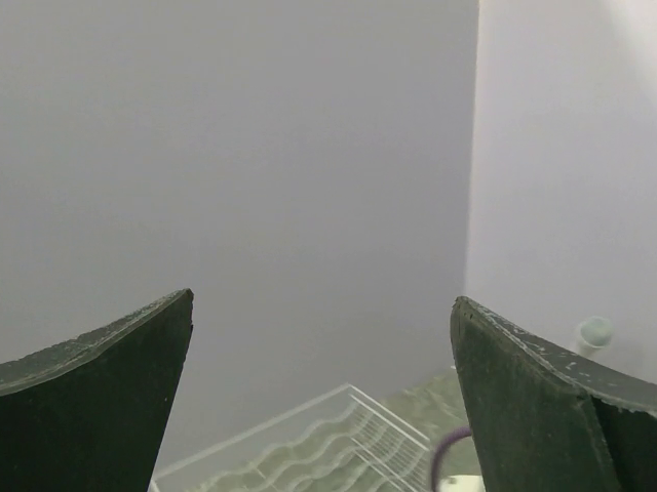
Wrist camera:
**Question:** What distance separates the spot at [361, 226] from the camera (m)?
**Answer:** I'd say 0.895 m.

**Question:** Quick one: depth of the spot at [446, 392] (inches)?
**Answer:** Its depth is about 41.3 in.

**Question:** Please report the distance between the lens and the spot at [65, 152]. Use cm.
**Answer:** Its depth is about 59.8 cm.

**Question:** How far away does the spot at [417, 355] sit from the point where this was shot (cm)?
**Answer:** 106.9 cm.

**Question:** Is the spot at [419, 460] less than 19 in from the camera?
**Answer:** no

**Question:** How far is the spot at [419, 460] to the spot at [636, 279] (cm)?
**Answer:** It's about 51.7 cm.

